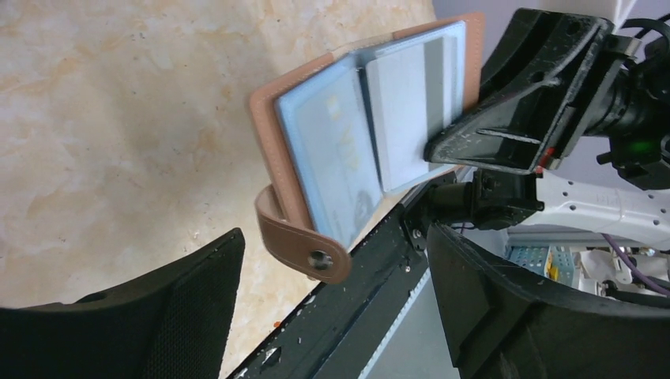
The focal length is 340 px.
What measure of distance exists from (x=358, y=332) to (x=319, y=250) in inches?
11.28

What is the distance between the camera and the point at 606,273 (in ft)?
4.066

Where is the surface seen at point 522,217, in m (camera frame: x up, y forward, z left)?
(-0.037, 0.445, -0.238)

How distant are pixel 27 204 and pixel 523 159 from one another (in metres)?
0.313

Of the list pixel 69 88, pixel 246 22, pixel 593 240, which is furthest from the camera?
pixel 593 240

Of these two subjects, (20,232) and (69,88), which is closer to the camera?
(20,232)

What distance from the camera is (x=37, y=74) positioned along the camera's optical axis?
204mm

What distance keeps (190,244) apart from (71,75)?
0.137m

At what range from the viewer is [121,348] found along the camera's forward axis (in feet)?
0.204

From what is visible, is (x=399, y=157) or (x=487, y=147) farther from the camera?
(x=487, y=147)

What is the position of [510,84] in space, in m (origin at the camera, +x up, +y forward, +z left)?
(0.066, 0.215, -0.107)

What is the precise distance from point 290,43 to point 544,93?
251 millimetres

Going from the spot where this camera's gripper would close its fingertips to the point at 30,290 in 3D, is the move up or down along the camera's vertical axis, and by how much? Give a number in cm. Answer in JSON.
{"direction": "down", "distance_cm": 3.8}

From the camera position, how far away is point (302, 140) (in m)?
0.145

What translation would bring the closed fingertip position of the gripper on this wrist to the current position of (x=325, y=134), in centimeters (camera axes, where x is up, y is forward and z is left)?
(4.5, 1.0, 0.7)

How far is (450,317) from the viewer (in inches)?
4.65

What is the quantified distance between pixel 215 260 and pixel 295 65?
29.9 centimetres

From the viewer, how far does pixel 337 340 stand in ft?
1.200

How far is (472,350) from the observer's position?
0.099 m

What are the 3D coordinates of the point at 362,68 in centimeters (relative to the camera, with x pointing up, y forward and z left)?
(6.2, 17.4, -1.1)

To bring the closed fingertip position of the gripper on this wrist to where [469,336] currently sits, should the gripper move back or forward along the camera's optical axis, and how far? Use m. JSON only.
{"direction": "back", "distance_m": 0.047}

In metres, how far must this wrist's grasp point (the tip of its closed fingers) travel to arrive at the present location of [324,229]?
0.021

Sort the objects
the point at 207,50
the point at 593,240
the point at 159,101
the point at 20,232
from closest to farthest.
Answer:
the point at 20,232
the point at 159,101
the point at 207,50
the point at 593,240

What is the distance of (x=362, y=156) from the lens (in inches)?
7.49

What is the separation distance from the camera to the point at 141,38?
0.250 m

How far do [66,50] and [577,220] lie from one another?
54.9 centimetres
